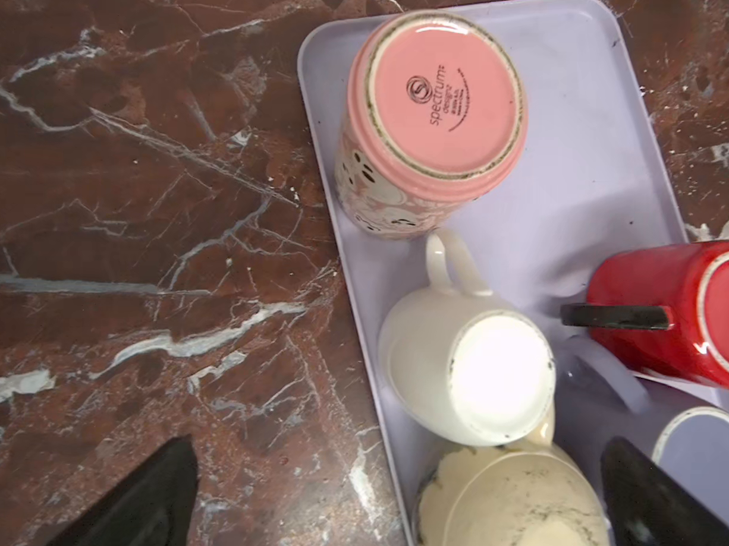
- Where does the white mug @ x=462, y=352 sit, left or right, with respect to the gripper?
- right
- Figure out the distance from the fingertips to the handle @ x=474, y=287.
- 11.5 centimeters
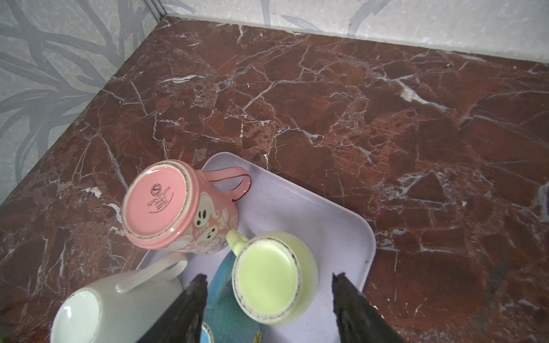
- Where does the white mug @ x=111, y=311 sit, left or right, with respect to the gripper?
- left
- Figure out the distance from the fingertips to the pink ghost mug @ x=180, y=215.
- 11.7 centimeters
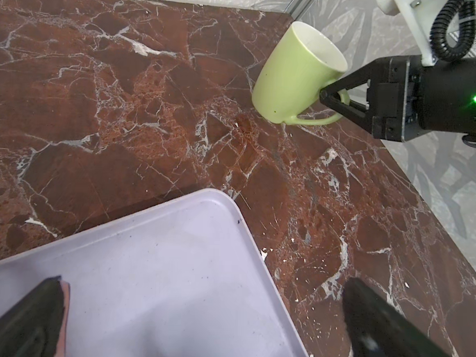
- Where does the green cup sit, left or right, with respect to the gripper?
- right
